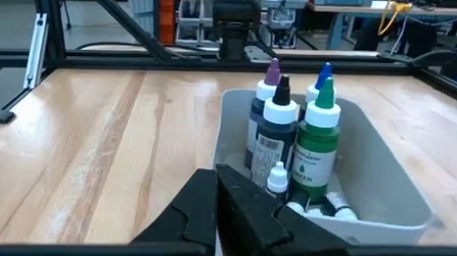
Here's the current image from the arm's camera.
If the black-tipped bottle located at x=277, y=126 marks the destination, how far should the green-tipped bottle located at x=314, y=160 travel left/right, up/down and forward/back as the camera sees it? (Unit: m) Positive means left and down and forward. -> +0.032, -0.029, +0.000
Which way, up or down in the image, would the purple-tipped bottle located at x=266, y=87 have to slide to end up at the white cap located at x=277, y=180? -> down
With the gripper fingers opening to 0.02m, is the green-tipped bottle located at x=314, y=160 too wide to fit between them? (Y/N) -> Y.
